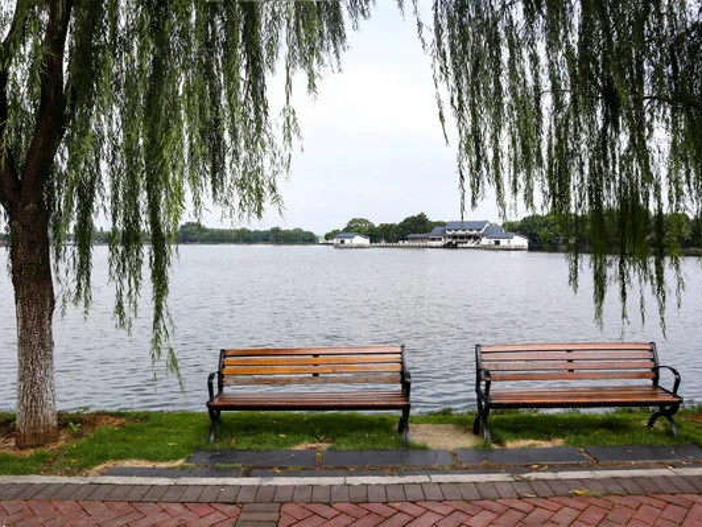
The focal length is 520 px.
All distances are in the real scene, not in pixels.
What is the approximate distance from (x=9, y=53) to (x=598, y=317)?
237 inches

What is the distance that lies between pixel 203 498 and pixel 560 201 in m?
4.19

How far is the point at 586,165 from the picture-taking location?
517 cm

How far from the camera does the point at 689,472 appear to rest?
4079 millimetres

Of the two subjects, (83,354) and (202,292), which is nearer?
(83,354)

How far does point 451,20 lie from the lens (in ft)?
15.7

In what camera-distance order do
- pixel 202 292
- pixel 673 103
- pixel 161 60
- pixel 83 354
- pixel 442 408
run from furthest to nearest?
1. pixel 202 292
2. pixel 83 354
3. pixel 442 408
4. pixel 673 103
5. pixel 161 60

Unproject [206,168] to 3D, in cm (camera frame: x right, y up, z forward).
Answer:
(-122, 80, 441)

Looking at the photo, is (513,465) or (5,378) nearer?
(513,465)

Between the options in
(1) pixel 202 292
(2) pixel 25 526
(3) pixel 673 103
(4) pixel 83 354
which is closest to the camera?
(2) pixel 25 526

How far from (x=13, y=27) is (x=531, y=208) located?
4.79 m

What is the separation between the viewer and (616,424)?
18.2 ft

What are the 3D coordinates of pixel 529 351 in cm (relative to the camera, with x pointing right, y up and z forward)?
(187, -93, 544)

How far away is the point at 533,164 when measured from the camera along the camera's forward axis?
201 inches

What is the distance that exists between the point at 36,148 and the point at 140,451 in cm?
290

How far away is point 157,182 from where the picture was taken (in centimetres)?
400

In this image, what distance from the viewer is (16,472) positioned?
421 centimetres

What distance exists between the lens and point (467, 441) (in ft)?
16.6

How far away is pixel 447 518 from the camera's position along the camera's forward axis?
11.3ft

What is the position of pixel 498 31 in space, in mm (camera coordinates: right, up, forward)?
(1342, 2117, 4743)

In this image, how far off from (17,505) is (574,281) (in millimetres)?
5418

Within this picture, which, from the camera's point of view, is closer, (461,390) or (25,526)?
(25,526)

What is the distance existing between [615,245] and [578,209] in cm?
53
